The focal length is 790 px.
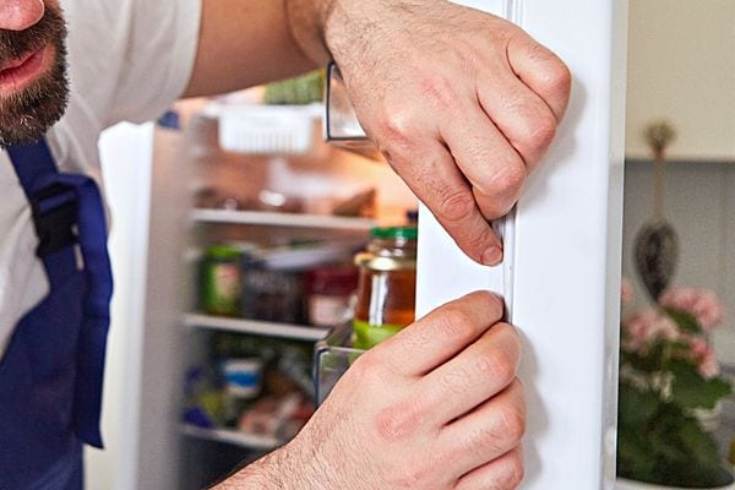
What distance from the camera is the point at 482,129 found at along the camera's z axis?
1.28ft

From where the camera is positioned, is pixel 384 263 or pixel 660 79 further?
pixel 660 79

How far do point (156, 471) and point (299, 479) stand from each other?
1673mm

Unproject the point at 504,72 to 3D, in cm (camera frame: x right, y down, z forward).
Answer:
(7, -9, 39)

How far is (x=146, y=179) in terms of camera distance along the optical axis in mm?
1894

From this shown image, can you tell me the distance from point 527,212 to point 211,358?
6.21 feet

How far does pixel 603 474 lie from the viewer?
1.29ft

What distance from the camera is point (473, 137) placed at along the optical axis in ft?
1.28

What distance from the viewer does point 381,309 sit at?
560 mm

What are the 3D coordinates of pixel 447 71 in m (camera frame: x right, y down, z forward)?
(0.04, -0.09, 0.41)

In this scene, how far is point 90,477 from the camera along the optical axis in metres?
2.05

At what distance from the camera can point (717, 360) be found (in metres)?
1.02

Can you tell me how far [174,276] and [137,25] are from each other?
1.28 m

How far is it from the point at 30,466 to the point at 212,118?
5.04 ft

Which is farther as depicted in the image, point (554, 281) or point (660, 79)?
point (660, 79)

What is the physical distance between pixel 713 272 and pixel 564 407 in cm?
87

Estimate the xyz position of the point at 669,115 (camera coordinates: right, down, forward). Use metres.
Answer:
(0.37, -0.16, 0.97)

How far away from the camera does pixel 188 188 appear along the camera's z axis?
209 centimetres

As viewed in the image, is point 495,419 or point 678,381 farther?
point 678,381

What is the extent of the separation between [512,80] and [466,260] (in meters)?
0.09

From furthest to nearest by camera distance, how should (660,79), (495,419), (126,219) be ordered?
(126,219) → (660,79) → (495,419)

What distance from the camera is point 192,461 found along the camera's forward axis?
7.01 ft

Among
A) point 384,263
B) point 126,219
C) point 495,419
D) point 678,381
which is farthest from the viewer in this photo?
point 126,219
